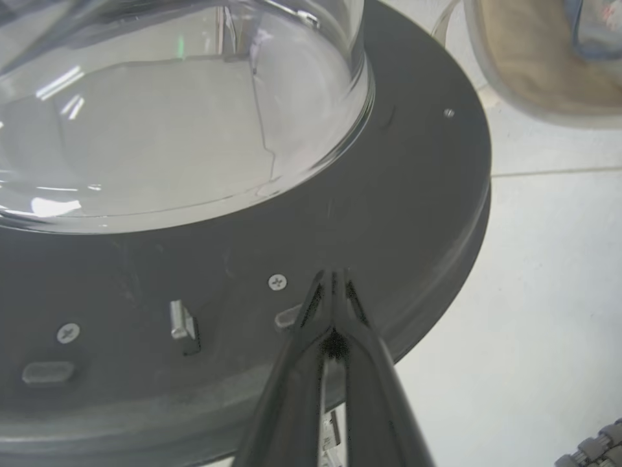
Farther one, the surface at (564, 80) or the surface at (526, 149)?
surface at (526, 149)
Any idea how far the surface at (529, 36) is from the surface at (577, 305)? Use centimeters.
37.2
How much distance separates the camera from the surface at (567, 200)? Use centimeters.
43.7
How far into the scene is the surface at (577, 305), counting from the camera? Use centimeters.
43.4
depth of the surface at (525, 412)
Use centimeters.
53.3
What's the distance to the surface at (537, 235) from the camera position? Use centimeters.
49.1
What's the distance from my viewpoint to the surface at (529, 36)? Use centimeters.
30.1
